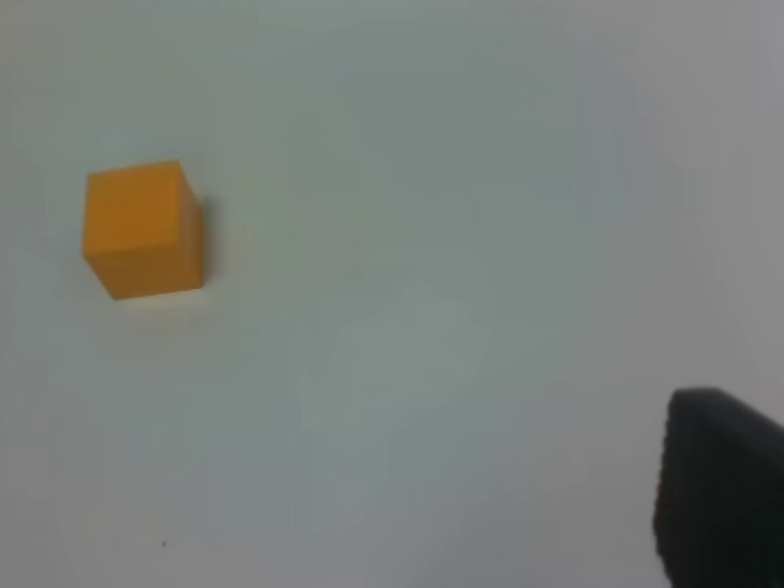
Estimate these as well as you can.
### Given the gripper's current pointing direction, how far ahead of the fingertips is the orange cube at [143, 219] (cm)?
22.0 centimeters ahead.

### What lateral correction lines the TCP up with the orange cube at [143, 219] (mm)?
Should be 37 millimeters left.

